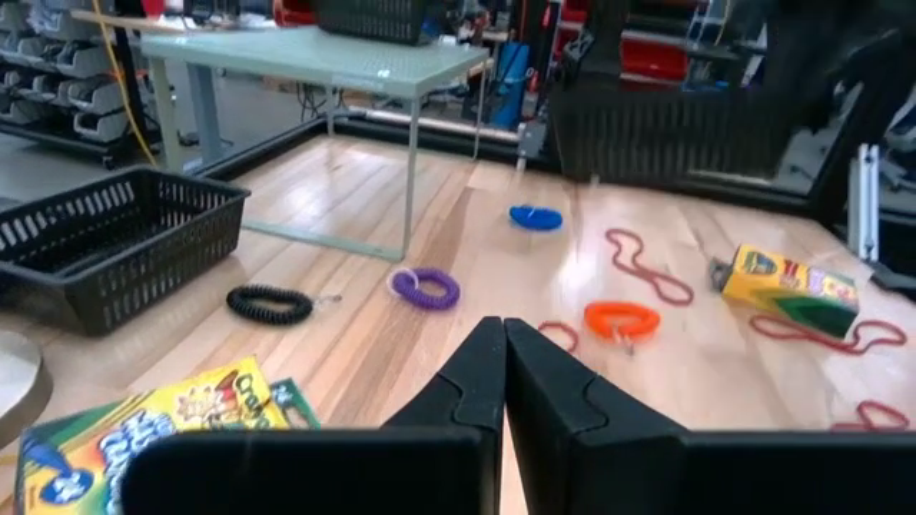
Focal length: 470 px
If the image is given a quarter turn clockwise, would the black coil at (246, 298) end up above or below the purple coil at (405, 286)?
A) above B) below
A) above
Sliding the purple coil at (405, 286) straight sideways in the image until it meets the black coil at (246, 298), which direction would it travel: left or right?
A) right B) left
B) left
